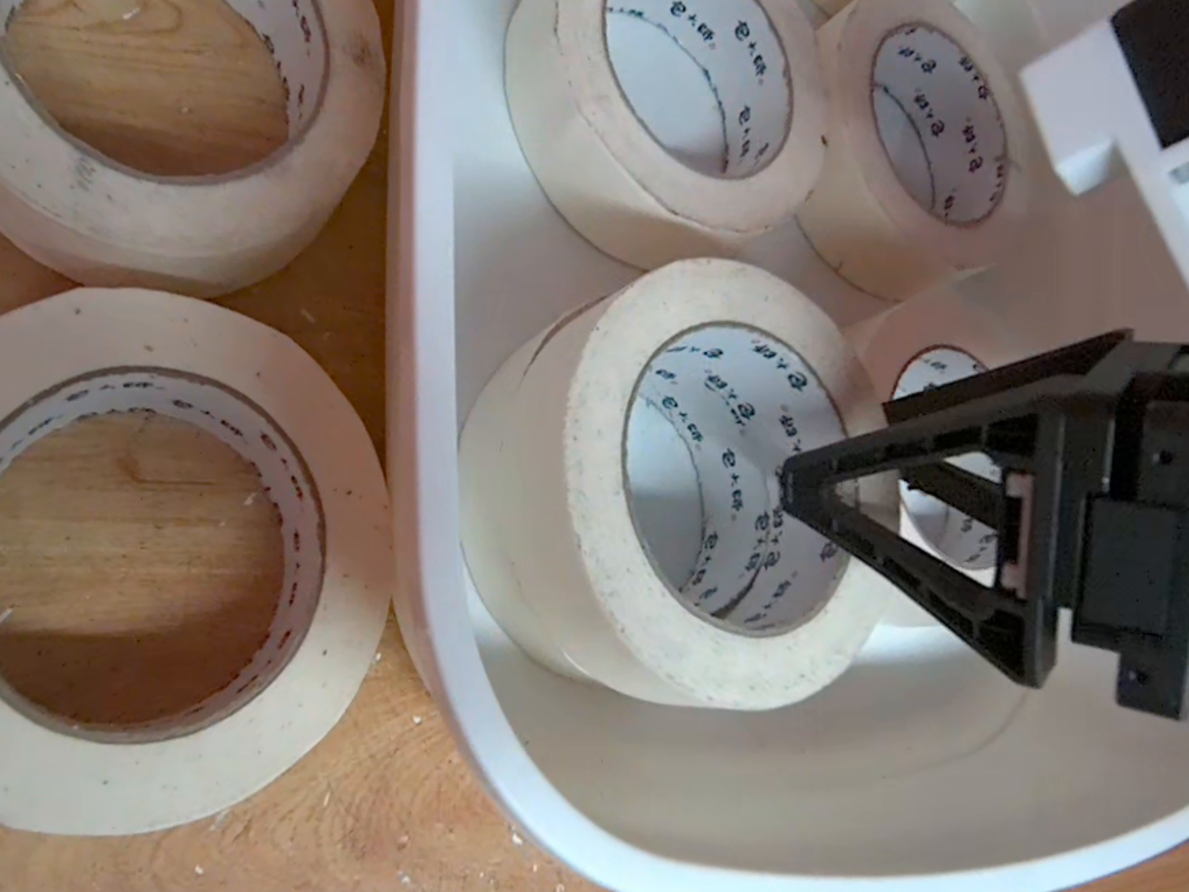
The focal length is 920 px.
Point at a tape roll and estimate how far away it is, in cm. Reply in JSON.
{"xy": [80, 355], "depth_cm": 20.9}
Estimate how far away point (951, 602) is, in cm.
23.2
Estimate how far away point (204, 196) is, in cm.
22.8
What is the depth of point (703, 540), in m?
0.319
